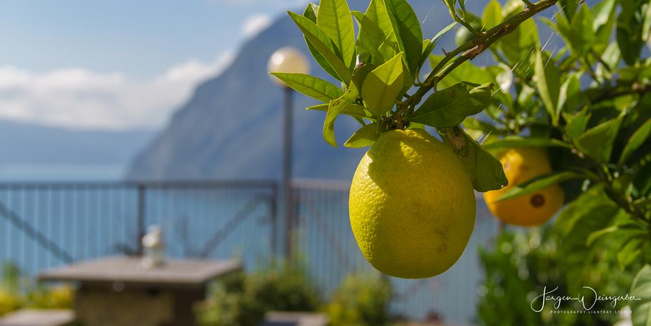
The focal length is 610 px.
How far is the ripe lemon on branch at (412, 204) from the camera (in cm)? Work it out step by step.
Endpoints: (412, 129), (412, 279)
Actual size ≈ 8.7 cm
Size in pixels = 279 − 129 = 150 px
Distance = focal length × actual size ÷ size in pixels = 610 × 8.7 ÷ 150 = 35.4 cm
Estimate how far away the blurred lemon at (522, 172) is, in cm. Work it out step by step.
Endpoints: (483, 194), (564, 194)
Actual size ≈ 9.0 cm
Size in pixels = 564 − 483 = 81 px
Distance = focal length × actual size ÷ size in pixels = 610 × 9.0 ÷ 81 = 67.8 cm
